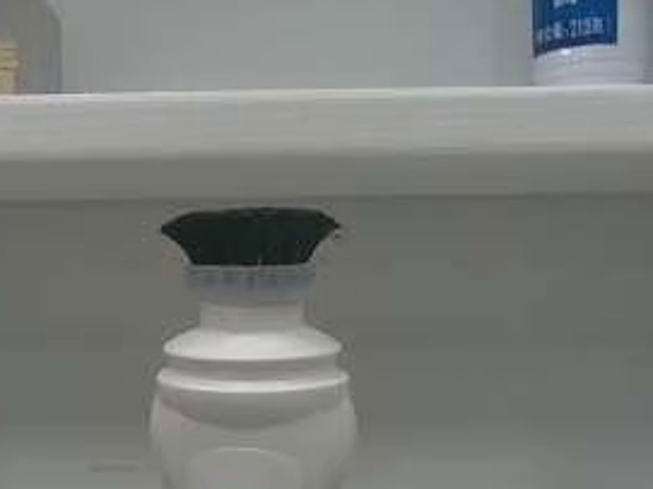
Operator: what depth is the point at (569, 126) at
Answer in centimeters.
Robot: 25cm
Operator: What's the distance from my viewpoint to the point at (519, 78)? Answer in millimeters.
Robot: 327mm
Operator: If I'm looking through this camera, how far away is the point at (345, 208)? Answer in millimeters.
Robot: 329mm
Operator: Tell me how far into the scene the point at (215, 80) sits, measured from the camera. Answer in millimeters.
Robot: 321mm
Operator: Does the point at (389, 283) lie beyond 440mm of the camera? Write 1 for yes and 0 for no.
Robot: 0
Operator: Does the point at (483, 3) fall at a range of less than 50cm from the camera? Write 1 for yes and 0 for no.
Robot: 1
